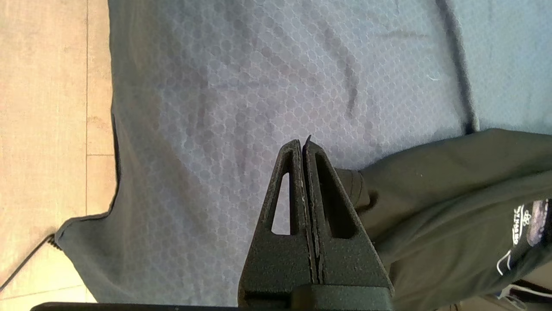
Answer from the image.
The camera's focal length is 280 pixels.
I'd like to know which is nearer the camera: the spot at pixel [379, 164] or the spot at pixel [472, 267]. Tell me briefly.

The spot at pixel [379, 164], I think.

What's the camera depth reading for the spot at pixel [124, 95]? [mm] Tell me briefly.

About 223 millimeters from the camera.

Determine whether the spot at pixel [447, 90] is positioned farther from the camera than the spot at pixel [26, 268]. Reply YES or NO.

NO

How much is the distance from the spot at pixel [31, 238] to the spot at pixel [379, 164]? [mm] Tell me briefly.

approx 712 millimeters

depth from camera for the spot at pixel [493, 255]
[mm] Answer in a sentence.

The depth is 365 millimeters.

